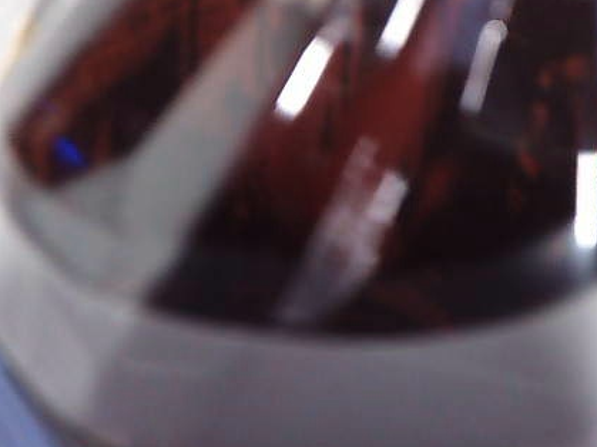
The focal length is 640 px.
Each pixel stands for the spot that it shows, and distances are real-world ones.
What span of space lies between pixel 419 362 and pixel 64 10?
0.230 m

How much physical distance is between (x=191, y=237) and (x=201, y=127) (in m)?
0.049

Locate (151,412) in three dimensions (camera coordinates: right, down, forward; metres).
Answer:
(-0.052, 0.068, 0.237)

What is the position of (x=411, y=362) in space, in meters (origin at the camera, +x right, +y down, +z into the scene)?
(0.030, 0.037, 0.169)

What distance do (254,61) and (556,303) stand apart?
143 mm

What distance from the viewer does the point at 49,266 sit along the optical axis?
0.211 metres

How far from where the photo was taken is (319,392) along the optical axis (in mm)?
164

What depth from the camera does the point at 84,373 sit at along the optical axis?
18.2 cm

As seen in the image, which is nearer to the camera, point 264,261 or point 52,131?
point 264,261

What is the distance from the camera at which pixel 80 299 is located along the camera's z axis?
0.654ft

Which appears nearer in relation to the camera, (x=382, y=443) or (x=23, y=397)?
(x=23, y=397)

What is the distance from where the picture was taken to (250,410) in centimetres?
22.4

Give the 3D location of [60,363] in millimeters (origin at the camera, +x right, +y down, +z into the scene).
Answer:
(-65, 39, 185)

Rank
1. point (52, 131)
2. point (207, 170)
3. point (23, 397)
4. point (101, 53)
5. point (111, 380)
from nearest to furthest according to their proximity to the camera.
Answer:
1. point (23, 397)
2. point (111, 380)
3. point (207, 170)
4. point (52, 131)
5. point (101, 53)

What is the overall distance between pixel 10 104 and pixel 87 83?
0.037m

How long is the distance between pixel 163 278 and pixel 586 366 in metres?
0.123

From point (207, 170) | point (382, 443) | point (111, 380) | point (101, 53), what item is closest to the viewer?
point (111, 380)

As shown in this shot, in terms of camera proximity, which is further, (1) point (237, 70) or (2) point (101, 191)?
(1) point (237, 70)

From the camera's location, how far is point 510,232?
0.206 m

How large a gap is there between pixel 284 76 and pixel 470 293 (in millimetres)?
113

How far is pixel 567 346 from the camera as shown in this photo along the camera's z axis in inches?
6.70

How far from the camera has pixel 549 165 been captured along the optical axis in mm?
236

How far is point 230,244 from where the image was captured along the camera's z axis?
20.4 cm
